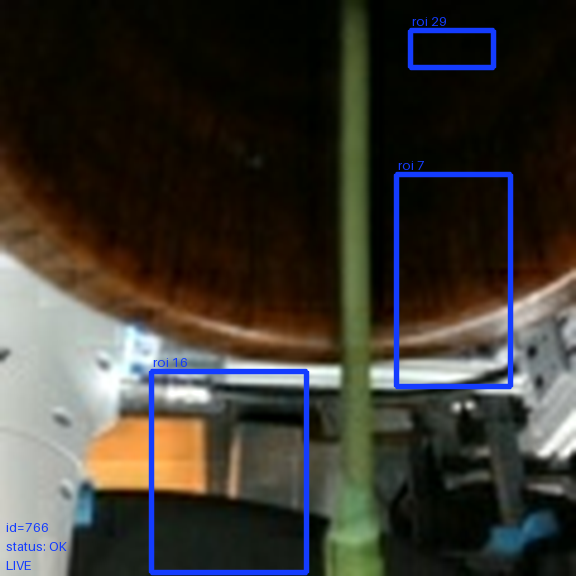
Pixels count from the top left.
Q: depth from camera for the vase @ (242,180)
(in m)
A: Roughly 0.124 m
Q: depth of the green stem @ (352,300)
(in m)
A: Roughly 0.072 m
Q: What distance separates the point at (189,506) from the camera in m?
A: Roughly 1.076 m
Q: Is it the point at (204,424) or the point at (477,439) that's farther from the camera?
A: The point at (204,424)
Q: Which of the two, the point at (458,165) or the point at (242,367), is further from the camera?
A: The point at (242,367)
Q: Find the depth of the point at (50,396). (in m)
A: Roughly 0.396 m
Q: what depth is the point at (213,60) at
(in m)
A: Roughly 0.131 m
